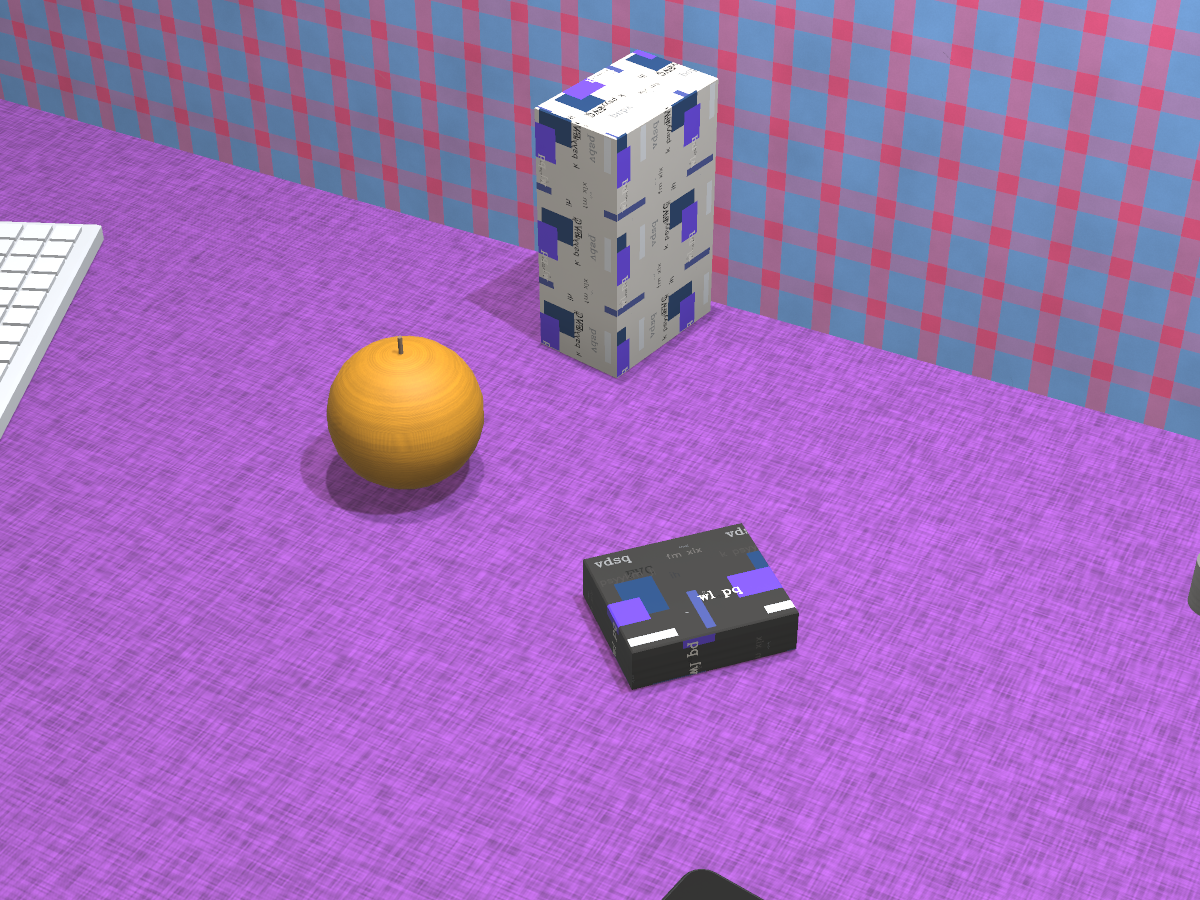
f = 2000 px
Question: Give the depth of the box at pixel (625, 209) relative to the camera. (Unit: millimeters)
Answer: 1101 mm.

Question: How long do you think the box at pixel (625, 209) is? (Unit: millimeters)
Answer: 180 mm.

